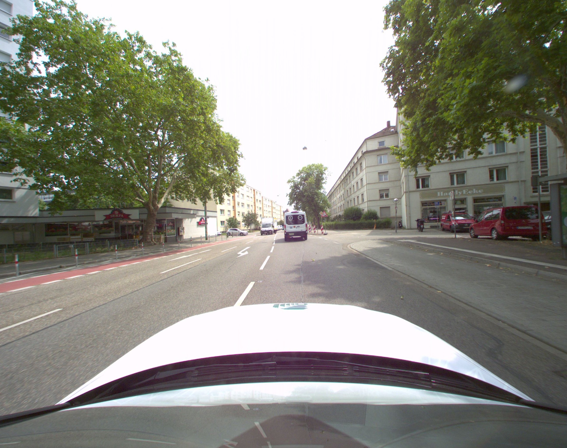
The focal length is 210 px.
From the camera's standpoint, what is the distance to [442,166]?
25.5 metres

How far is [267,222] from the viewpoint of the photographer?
38877 millimetres

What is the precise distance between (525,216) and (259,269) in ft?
44.1

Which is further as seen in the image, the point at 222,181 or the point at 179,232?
the point at 222,181

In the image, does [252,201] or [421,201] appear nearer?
[421,201]

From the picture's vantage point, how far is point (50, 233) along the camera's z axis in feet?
77.9

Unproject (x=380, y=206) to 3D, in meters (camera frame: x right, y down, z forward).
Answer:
(16.12, -2.82, 36.78)

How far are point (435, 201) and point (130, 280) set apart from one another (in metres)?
30.4

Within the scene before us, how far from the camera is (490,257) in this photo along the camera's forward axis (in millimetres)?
7022

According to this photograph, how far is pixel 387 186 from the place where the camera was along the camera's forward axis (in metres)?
36.2

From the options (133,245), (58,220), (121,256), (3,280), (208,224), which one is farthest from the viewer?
(208,224)

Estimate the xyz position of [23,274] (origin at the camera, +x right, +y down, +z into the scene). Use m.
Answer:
(-11.20, 2.18, 9.02)

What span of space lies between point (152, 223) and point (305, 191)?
38993 millimetres

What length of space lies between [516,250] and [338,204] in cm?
6618

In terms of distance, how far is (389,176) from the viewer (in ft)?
119

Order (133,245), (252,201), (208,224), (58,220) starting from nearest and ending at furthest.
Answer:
1. (133,245)
2. (58,220)
3. (208,224)
4. (252,201)

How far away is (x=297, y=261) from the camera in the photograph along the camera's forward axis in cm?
859

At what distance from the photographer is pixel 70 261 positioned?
12488 millimetres

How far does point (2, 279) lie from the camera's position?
323 inches

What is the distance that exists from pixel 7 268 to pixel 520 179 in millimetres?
40918

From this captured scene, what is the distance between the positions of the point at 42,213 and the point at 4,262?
16160 mm

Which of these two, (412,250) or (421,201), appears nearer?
(412,250)

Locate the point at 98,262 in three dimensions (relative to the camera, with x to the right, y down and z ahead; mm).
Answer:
(-10530, 2211, 11857)
